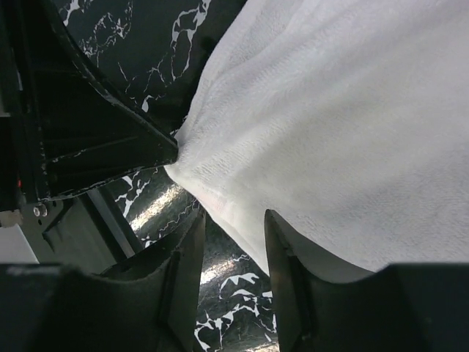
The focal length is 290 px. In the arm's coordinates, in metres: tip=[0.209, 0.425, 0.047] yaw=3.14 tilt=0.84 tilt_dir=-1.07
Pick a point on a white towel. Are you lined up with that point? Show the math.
White towel: pixel (327, 119)
Spot straight below the gripper: (256, 204)
Offset right in the image ≈ 0.040 m
Offset up in the image ≈ 0.049 m
Image right, in the arm's axes = (cos(yaw), sin(yaw)) = (cos(3.14), sin(3.14)) = (-1.000, 0.002)
Image up, in the arm's axes = (-sin(yaw), cos(yaw)) = (-0.002, -1.000)
Move = offset right × image right + offset up × image up = 0.040 × (-1.000, 0.002) + 0.049 × (-0.002, -1.000) = (-0.040, -0.049) m
Goal = tip + move = (0.209, 0.425) + (-0.040, -0.049) = (0.169, 0.376) m
Length of the move = √((-0.040)² + (-0.049)²) = 0.063 m
Lined up (within 0.02 m)? 0.063 ≥ 0.02, so no
